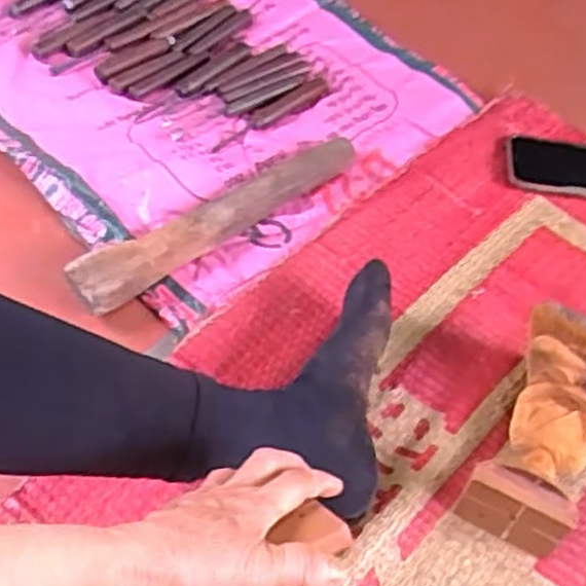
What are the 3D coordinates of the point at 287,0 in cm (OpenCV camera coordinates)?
(-0.7, -37.0, 99.6)

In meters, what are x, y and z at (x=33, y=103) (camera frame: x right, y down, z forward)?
(-0.291, -0.213, 0.889)

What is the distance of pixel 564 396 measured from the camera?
0.621 m

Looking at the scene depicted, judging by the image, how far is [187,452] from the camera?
1.807 ft

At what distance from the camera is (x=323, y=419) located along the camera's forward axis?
59.2cm

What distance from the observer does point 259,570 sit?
0.404 meters

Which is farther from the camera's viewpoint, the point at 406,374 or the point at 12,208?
the point at 12,208

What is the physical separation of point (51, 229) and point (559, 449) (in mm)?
514

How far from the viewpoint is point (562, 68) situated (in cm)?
96.8

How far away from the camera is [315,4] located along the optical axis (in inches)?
38.84

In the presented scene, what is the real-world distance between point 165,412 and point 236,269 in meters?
0.248

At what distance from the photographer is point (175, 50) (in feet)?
3.084

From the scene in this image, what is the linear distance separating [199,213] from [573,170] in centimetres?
39.7

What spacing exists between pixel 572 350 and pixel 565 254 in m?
0.176

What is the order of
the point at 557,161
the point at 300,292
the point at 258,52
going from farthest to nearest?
1. the point at 258,52
2. the point at 557,161
3. the point at 300,292

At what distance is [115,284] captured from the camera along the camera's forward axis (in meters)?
0.704

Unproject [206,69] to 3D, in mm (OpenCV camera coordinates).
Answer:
(-101, -260, 920)

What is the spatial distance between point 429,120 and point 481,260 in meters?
0.199

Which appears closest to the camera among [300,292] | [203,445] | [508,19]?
[203,445]

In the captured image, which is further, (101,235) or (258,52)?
(258,52)

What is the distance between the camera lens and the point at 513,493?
0.565 m

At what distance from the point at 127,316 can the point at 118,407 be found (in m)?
0.224

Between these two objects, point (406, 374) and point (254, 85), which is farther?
point (254, 85)
